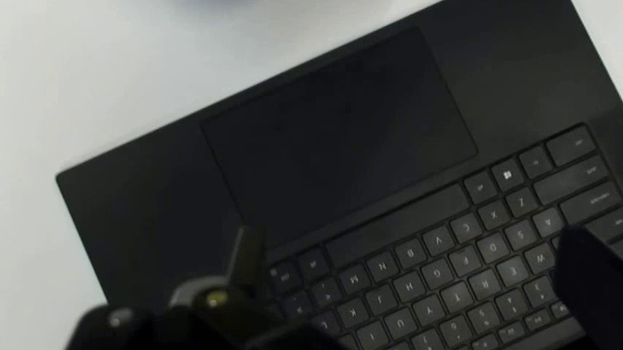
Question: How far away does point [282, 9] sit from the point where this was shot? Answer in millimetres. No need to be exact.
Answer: 353 mm

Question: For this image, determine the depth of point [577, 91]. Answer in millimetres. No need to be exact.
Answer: 341 mm

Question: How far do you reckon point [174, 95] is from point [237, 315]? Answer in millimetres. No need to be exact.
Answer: 262 mm

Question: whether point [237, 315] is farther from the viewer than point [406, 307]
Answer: No

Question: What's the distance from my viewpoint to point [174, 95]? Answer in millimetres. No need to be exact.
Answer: 347 mm

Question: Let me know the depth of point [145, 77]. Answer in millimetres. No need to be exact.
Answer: 348 mm

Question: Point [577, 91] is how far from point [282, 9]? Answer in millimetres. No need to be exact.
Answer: 195 mm

